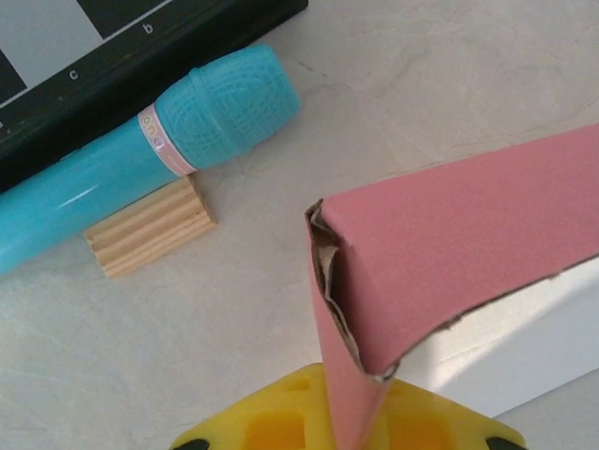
I need the width of the small ribbed wooden block. [centimeters]
2.9
Measure how far the teal bar seen at column 141, row 175 and the small ribbed wooden block seen at column 151, row 228 are from each other. [centimeters]
3.0
Could you estimate how far the small ribbed wooden block is from the camera? [centimeters]
21.8
Tell me how far into the scene the teal bar sits, measured from the camera. [centimeters]
20.1
